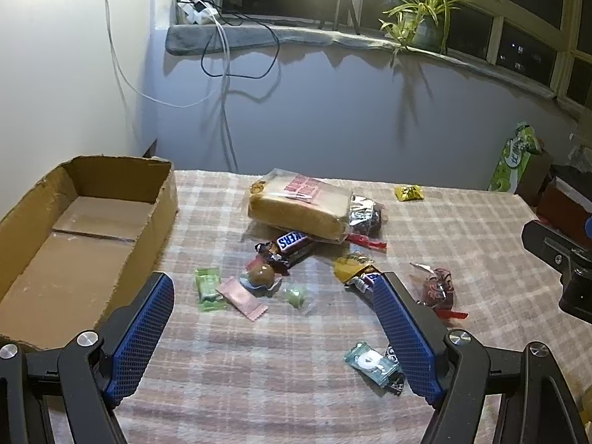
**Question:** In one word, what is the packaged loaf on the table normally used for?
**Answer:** Eating

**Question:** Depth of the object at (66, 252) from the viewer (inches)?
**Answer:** ~11.0 inches

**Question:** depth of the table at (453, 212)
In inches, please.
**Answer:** ~16.0 inches

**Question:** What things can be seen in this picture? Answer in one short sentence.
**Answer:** There is a cardboard box, packaged bread, a Snickers bar, small wrapped snacks, a checked tablecloth, a plant, windows and robot grippers.

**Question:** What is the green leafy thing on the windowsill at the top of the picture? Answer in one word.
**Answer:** Plant

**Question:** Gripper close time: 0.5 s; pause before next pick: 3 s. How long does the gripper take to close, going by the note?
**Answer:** 0.5 s

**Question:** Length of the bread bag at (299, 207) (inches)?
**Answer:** ~4.2 inches

